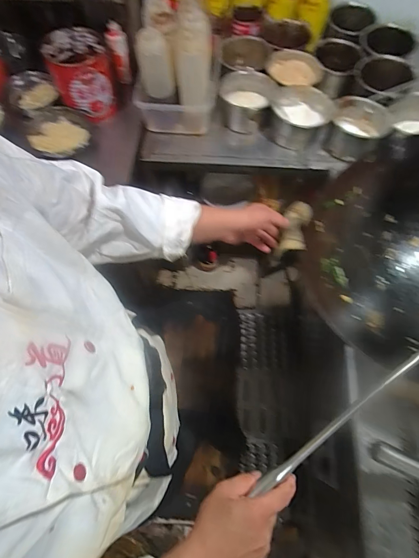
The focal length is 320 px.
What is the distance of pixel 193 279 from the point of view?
1596mm

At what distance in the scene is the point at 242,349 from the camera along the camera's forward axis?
144.2 cm

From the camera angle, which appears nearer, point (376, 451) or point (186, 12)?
point (376, 451)

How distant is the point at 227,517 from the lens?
365 millimetres

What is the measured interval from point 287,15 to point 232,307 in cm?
111.0

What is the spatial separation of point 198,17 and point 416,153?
57.9cm

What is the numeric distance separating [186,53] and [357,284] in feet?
2.09

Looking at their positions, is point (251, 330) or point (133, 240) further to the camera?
point (251, 330)

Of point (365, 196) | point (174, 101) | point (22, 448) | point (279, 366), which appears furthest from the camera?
point (279, 366)

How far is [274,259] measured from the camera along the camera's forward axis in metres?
1.59

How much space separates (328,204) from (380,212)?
134mm

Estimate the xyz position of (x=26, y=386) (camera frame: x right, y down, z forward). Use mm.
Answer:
(-138, 81, 237)

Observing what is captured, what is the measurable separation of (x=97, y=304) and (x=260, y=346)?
3.856 ft

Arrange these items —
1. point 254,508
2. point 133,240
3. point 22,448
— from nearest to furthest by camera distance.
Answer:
point 22,448 < point 254,508 < point 133,240

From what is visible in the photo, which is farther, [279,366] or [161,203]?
[279,366]

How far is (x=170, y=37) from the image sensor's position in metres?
0.72

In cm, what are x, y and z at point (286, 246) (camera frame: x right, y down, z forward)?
(14.8, -6.3, 60.4)

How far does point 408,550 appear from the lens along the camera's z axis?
53.0 centimetres

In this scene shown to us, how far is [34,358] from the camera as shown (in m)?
0.25

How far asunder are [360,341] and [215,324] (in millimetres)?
933

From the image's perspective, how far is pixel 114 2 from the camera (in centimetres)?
79.0

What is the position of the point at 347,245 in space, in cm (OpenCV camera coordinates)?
(30.2, -7.4, 69.1)

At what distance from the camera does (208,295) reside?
156.4cm
